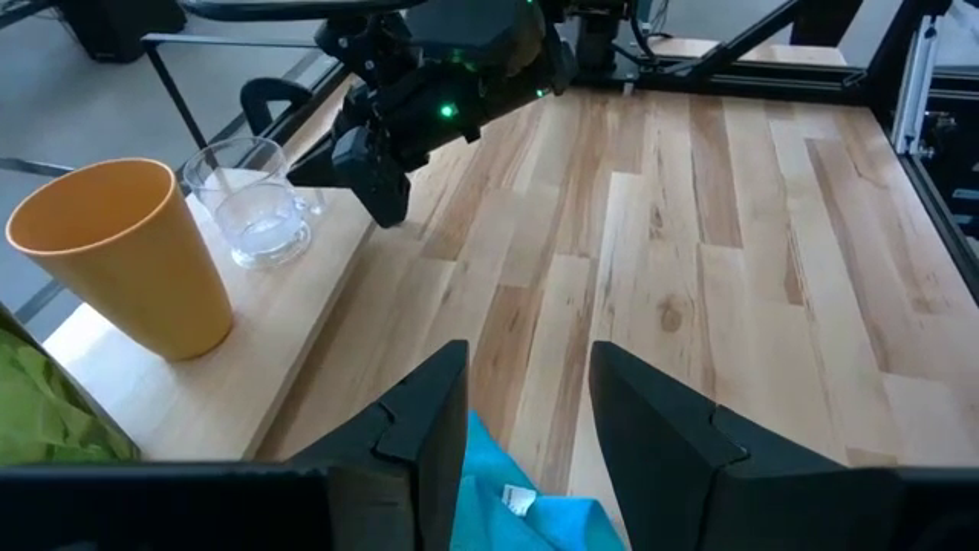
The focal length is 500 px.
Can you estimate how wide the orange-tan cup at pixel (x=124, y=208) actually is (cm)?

8.3 cm.

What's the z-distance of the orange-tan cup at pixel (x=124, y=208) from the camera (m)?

0.315 m.

